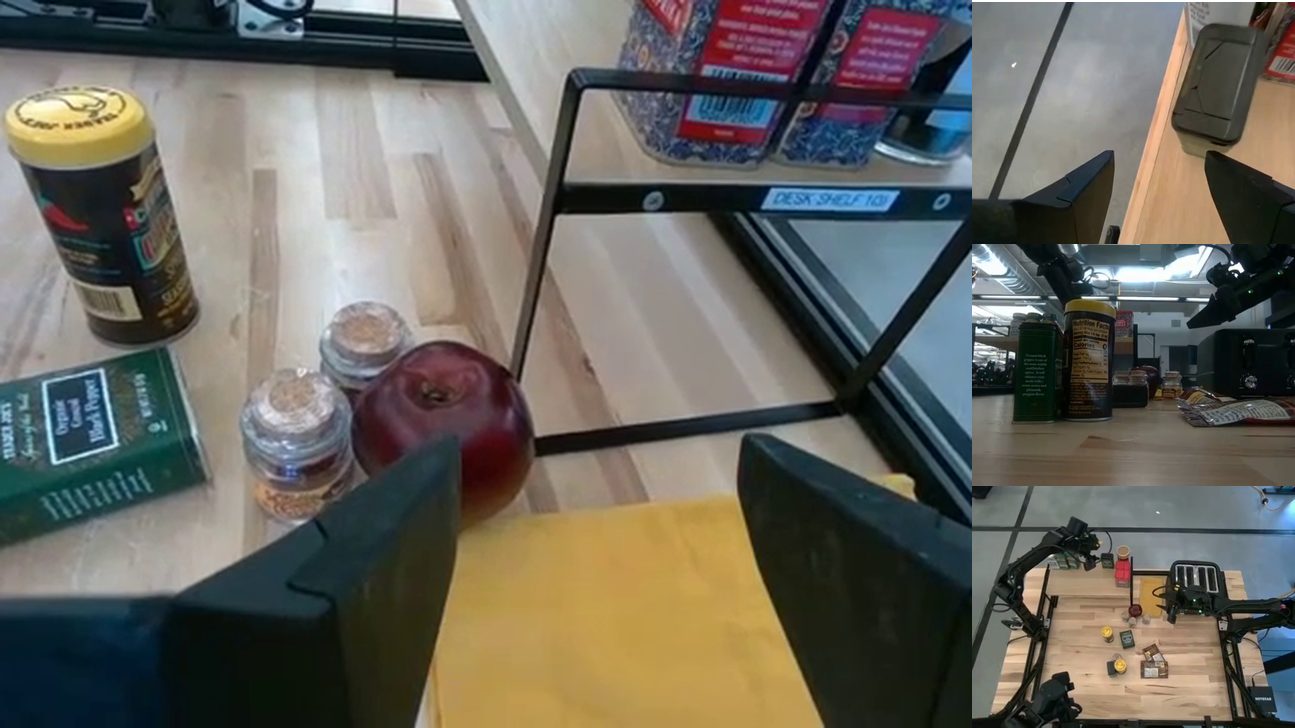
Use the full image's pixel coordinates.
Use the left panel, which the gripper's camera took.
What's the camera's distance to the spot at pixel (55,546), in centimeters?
25.9 centimeters

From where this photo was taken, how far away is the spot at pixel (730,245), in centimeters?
45.2 centimeters

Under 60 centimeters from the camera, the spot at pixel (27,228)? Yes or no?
yes

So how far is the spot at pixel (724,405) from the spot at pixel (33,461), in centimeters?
30.7 centimeters

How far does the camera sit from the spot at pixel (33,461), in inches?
9.7 inches

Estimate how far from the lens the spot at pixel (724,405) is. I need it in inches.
13.7 inches

